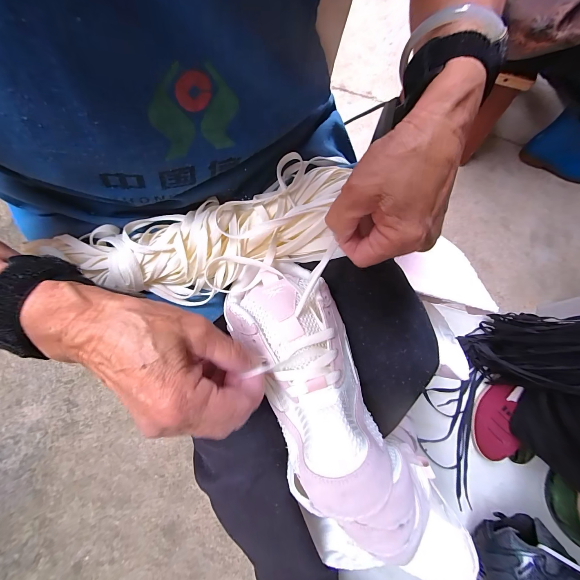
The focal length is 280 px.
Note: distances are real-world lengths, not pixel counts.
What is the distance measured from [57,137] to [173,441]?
589 mm

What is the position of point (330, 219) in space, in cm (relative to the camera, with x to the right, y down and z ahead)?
(2.9, -5.0, 19.5)

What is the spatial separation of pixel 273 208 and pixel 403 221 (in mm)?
131

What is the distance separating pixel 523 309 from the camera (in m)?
0.646

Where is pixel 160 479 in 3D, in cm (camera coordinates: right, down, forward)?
(-26.3, 38.6, 56.0)

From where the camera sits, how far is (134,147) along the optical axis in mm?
188

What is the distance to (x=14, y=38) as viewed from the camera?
0.401ft

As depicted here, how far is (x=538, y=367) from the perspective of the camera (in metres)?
0.494

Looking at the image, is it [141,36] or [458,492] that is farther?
[458,492]

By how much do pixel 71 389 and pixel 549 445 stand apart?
0.937m

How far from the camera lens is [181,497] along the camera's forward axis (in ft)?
1.804

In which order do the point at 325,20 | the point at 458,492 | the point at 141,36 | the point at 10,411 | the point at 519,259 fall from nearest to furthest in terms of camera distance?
the point at 141,36, the point at 325,20, the point at 458,492, the point at 10,411, the point at 519,259

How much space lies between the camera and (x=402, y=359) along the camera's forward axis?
24.0 centimetres

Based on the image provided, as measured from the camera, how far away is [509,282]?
2.270 feet

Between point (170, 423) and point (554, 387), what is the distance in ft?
1.959

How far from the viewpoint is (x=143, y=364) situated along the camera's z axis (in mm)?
150

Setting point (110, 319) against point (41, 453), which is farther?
point (41, 453)

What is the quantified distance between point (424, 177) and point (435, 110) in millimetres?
38

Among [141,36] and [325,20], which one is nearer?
[141,36]

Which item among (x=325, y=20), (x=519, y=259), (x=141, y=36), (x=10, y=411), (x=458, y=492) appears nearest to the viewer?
(x=141, y=36)

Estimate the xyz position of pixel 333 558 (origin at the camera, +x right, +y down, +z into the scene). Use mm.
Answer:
(61, 372, 382)

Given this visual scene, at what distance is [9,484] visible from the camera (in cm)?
56.4

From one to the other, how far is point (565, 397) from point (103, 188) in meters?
0.678
